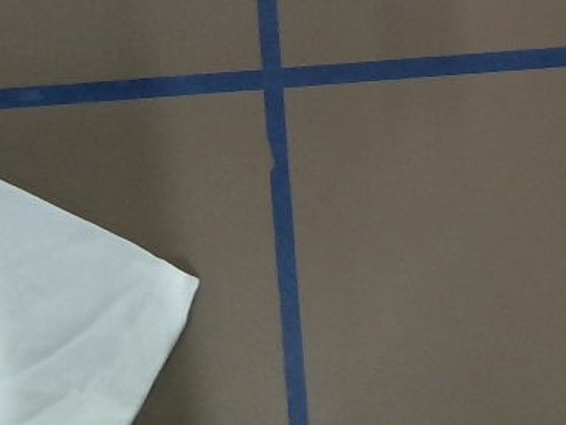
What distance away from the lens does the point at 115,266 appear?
13.96 inches

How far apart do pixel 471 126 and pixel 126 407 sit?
22.2cm

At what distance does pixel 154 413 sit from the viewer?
36.3 cm

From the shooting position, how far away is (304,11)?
34.6 centimetres

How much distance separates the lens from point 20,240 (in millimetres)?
353

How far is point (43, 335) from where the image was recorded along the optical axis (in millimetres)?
358

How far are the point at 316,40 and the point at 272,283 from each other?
123 millimetres

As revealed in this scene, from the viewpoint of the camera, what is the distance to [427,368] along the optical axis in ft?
1.19

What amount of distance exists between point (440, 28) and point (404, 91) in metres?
0.04

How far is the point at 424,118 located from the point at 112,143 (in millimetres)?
155

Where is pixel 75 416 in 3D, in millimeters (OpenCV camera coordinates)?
(-103, 101, 360)

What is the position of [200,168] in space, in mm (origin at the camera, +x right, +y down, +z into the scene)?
(-41, -22, 352)

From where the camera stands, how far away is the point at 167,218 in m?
0.35

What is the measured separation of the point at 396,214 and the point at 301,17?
10.9 cm

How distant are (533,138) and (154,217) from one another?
0.634 feet

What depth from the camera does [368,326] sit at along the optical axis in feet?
1.18

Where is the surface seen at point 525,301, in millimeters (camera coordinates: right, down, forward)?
(122, 45, 360)

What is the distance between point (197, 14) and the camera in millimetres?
345
